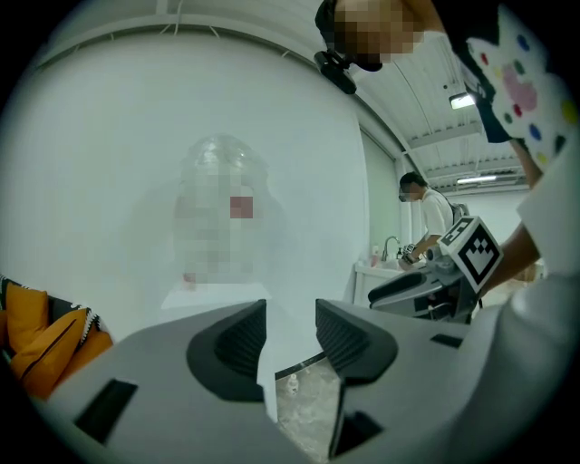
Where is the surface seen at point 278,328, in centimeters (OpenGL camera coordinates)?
(-6.2, -54.7, -68.7)

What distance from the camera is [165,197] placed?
44.5 cm

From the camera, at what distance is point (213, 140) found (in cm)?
33.6

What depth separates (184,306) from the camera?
0.833 ft

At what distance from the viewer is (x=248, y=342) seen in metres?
0.081

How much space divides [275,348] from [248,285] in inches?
22.81

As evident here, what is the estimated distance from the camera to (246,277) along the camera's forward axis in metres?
0.438

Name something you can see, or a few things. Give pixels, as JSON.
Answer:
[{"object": "person", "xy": [426, 213]}]

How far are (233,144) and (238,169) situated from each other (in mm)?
89

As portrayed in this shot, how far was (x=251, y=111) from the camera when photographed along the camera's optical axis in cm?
62.3

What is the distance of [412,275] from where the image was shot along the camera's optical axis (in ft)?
0.577

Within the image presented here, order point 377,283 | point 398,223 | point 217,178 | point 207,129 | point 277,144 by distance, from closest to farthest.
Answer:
1. point 217,178
2. point 207,129
3. point 277,144
4. point 377,283
5. point 398,223

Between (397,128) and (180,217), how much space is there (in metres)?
2.861

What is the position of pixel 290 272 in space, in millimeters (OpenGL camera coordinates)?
(5, -216, -731)

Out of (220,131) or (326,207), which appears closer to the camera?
(220,131)

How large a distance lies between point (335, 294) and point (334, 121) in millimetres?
1408

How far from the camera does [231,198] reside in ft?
1.161

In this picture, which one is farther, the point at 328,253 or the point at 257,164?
the point at 328,253
